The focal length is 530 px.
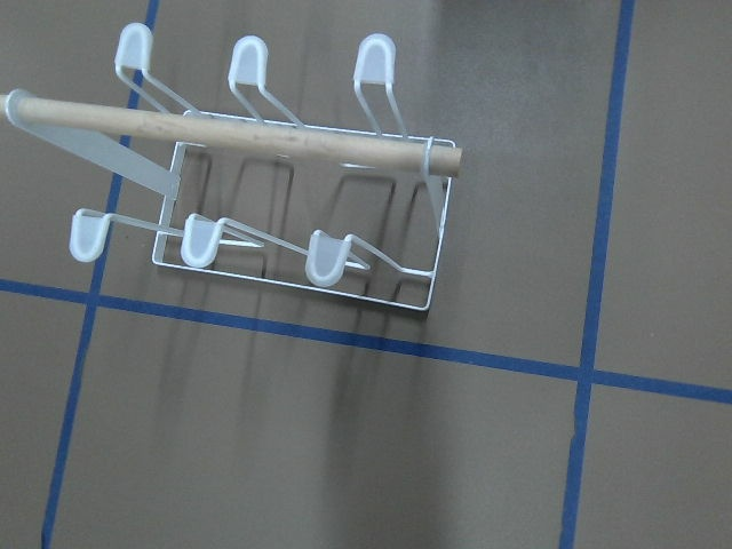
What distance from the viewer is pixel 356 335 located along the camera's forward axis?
409mm

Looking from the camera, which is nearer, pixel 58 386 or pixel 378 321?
pixel 378 321

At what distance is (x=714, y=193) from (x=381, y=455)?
1.016 ft

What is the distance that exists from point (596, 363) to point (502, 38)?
260 millimetres

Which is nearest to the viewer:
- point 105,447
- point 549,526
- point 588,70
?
point 549,526

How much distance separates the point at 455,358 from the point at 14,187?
41.5 cm

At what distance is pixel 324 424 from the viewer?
15.96 inches

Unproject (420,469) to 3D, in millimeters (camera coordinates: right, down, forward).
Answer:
(40, 146, 391)

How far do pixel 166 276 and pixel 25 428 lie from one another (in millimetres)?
177

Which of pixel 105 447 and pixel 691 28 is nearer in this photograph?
pixel 691 28

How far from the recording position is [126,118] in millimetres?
263

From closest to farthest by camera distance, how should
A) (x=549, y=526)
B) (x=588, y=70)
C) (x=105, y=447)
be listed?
(x=549, y=526)
(x=588, y=70)
(x=105, y=447)

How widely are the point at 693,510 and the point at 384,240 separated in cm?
28.7

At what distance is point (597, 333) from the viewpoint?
38.2cm

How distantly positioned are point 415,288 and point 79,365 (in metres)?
0.289

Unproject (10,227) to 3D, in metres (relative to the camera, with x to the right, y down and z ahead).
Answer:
(-0.317, -0.040, 0.468)

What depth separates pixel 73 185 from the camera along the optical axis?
18.22 inches

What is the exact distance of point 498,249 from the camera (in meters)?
0.398

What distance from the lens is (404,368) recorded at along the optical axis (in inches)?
15.76

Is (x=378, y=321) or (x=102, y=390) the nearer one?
(x=378, y=321)

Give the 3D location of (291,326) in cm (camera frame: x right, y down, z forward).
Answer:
(-6.0, 4.3, 41.8)

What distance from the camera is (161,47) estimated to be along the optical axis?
0.464 metres

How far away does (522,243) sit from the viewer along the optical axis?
1.300ft
